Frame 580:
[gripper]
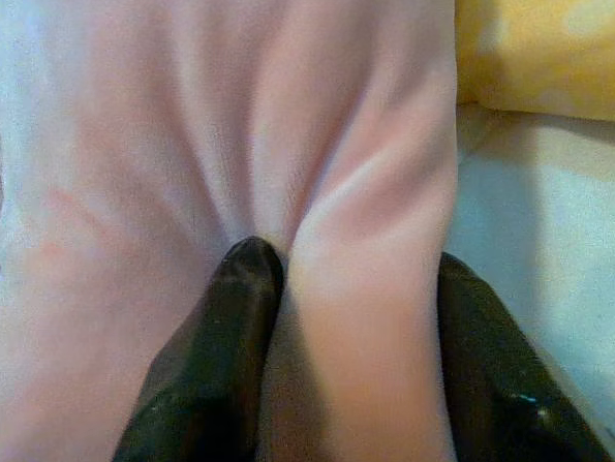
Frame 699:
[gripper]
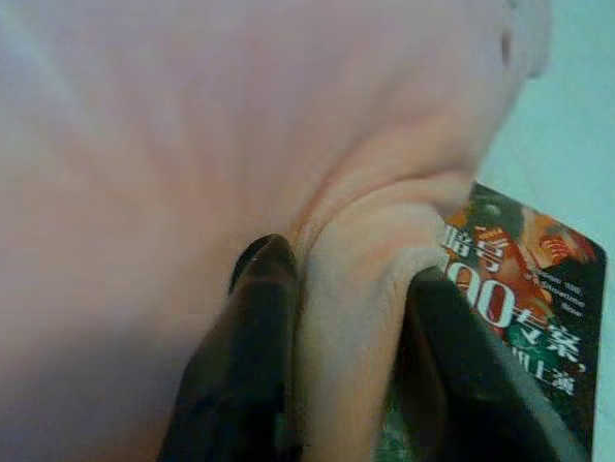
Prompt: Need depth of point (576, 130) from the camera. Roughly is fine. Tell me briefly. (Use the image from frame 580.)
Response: It's about 12 centimeters away.

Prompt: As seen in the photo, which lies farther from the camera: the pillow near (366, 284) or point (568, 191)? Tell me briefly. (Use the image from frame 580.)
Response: Point (568, 191) is deeper.

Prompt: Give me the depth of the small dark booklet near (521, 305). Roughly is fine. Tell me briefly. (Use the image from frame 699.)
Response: That's 21 centimeters.

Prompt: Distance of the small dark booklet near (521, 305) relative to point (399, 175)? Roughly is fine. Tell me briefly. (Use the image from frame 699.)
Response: Roughly 14 centimeters.

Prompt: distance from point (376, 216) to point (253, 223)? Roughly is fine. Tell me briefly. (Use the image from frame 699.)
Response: 3 centimeters

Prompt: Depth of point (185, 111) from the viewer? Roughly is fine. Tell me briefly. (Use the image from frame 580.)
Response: Depth: 9 centimeters.

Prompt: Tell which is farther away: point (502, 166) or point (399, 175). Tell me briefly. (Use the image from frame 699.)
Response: Point (502, 166) is farther.

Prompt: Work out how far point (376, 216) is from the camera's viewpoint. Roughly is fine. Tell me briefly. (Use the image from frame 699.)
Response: Its depth is about 10 centimeters.

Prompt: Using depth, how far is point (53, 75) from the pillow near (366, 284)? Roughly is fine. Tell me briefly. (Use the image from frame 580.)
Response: Estimated: 8 centimeters.

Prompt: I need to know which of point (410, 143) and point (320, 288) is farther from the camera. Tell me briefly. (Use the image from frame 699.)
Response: The more distant is point (410, 143).

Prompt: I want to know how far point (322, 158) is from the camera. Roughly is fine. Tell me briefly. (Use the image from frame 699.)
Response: That's 11 centimeters.

